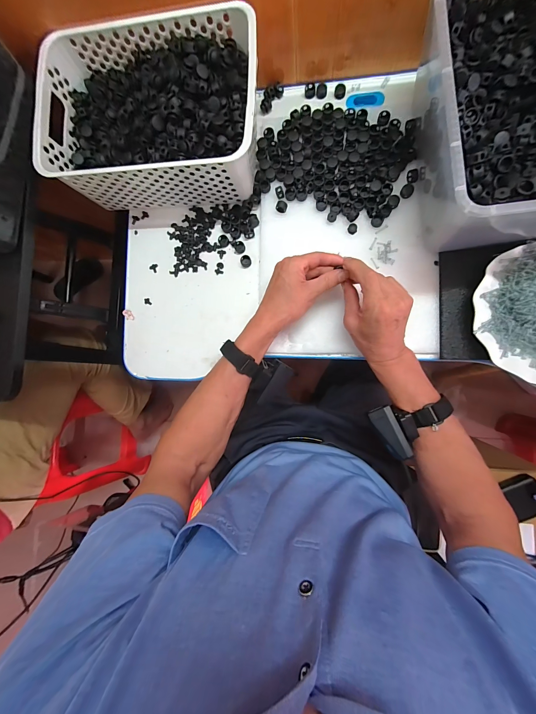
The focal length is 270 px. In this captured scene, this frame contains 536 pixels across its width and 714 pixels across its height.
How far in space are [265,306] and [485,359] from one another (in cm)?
30.7

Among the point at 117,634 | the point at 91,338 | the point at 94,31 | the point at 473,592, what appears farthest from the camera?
the point at 91,338

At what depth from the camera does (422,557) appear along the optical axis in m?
0.290

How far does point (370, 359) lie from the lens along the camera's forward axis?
37.1 centimetres

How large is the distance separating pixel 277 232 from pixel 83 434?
1.239 m

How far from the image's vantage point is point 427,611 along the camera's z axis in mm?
207

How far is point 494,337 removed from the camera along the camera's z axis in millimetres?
365

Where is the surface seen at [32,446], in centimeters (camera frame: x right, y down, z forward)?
(-53.7, 20.6, 62.1)

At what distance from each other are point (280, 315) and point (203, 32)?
1.316 ft

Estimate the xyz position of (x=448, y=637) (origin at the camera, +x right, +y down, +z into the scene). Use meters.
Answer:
(0.131, 0.203, 0.191)

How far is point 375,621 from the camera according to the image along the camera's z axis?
0.184 meters

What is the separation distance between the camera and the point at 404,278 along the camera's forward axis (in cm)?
41.2

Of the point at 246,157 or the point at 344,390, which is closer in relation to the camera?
the point at 246,157

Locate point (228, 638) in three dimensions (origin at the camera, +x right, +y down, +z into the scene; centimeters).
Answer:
(-2.5, 18.0, 17.0)

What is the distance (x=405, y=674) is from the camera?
0.159m

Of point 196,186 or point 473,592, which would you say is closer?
point 473,592

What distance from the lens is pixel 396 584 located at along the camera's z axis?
0.722ft

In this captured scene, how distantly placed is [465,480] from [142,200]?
1.994ft

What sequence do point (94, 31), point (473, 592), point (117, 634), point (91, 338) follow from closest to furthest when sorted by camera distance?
1. point (117, 634)
2. point (473, 592)
3. point (94, 31)
4. point (91, 338)

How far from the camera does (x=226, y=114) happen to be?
0.367m

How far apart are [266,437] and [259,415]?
0.148ft

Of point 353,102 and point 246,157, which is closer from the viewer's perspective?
point 246,157

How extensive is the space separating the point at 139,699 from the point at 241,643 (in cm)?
5.9
